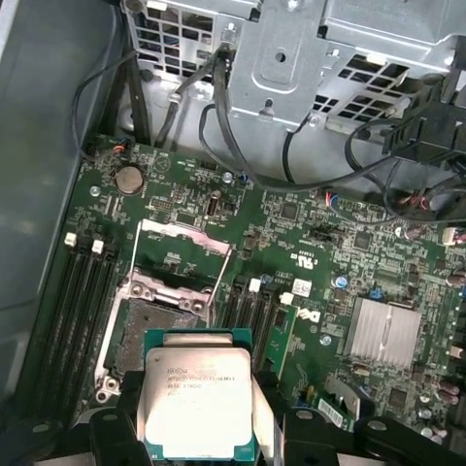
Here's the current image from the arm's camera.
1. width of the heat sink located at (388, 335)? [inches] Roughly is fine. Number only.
2
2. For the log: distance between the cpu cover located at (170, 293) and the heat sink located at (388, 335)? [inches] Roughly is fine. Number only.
6
